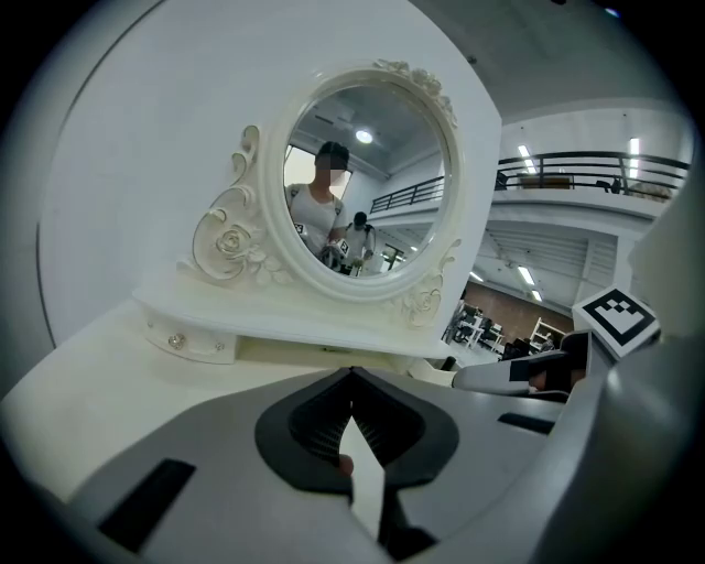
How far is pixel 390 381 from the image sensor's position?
3.38 inches

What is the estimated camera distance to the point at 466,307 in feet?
12.53

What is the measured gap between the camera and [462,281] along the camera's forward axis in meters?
0.58

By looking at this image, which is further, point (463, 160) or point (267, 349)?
point (463, 160)

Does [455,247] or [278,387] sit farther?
[455,247]

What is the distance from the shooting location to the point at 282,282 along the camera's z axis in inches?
13.13

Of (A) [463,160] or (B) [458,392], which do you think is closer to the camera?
(B) [458,392]

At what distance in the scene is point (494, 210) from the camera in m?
1.96

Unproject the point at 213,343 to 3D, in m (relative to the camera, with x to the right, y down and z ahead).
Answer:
(-0.210, 0.091, 0.205)

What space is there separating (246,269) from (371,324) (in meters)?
0.33

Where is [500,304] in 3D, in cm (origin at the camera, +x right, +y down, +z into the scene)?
(405.2, 56.5, 358.4)

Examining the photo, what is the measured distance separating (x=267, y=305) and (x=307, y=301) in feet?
0.29

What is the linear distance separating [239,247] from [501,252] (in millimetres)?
4489

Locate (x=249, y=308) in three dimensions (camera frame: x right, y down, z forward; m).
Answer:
(-0.186, 0.047, 0.279)

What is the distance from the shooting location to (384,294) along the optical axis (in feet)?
1.36

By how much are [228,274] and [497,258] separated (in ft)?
14.92

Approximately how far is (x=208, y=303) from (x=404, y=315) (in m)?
0.47

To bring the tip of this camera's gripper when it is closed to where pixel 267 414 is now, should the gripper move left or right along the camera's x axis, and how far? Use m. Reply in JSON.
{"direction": "left", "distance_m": 0.042}

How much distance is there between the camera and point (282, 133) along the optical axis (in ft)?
0.80

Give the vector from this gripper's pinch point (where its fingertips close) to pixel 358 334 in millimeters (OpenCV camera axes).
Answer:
(9, 54, 234)

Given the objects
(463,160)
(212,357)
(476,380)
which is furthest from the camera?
(463,160)

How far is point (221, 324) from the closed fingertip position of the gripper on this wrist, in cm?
20.6

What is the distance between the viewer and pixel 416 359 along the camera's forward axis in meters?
0.39

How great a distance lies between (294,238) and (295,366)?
0.25 meters

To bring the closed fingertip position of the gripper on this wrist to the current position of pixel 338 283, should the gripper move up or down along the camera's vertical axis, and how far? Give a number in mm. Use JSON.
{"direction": "up", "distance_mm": 53}

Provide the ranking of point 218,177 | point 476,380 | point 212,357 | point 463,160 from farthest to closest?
point 463,160, point 218,177, point 212,357, point 476,380

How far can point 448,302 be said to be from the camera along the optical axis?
22.69 inches
